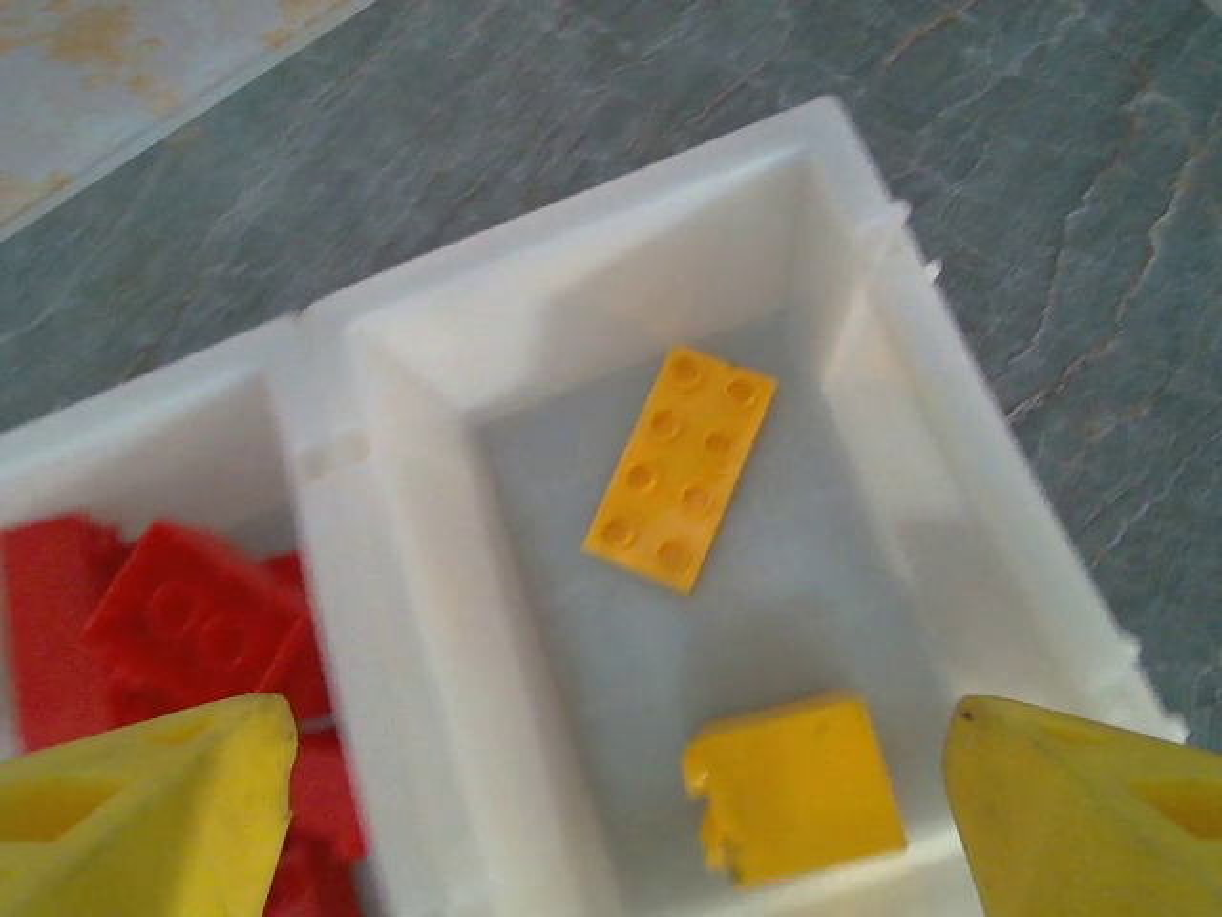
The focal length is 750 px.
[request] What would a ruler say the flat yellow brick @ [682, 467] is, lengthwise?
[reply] 6.4 centimetres
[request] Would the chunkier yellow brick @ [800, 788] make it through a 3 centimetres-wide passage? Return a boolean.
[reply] False
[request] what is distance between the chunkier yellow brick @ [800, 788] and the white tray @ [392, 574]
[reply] 9.9 centimetres
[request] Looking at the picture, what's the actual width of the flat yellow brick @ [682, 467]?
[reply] 3.1 centimetres
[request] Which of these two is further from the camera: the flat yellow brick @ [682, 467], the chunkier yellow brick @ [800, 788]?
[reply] The flat yellow brick
